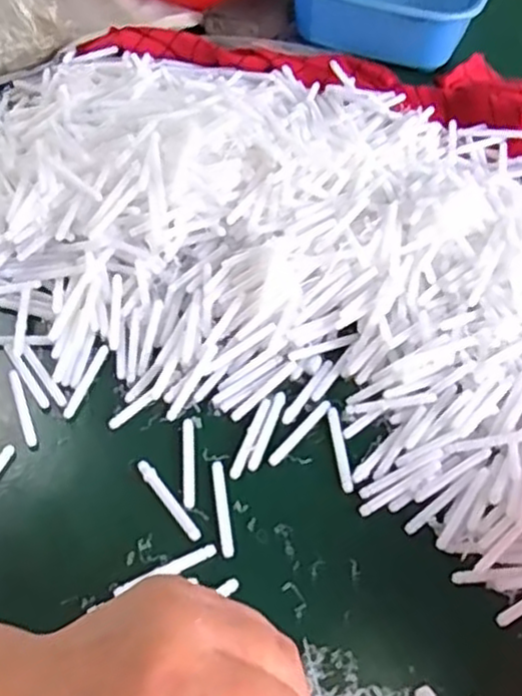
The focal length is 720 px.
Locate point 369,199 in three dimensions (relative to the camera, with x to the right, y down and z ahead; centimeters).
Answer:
(8.3, -11.4, 54.7)

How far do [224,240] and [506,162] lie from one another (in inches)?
10.55

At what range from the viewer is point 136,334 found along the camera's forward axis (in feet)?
1.633

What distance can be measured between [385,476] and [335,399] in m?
0.064

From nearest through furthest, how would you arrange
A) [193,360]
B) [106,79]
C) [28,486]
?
[28,486], [193,360], [106,79]

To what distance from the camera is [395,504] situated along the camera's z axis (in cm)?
43.7

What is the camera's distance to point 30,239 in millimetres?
530

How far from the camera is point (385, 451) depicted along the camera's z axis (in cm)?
45.6

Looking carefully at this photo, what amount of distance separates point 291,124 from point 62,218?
202 mm

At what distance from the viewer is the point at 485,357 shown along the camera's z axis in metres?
0.476

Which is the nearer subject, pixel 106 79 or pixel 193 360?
pixel 193 360

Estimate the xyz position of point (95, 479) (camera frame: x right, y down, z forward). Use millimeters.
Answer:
(-99, 79, 437)

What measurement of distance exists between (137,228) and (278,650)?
33.5cm

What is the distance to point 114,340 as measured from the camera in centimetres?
49.5

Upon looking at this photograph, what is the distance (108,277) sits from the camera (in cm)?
51.7

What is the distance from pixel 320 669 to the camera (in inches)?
14.92

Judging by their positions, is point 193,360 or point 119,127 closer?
point 193,360

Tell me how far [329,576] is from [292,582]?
2.2cm

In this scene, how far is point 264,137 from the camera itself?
56.6cm

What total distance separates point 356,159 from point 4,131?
29.5 centimetres

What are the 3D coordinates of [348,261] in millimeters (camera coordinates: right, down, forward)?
(63, -63, 518)

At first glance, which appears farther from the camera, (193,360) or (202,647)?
(193,360)

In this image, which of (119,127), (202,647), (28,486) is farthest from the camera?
(119,127)
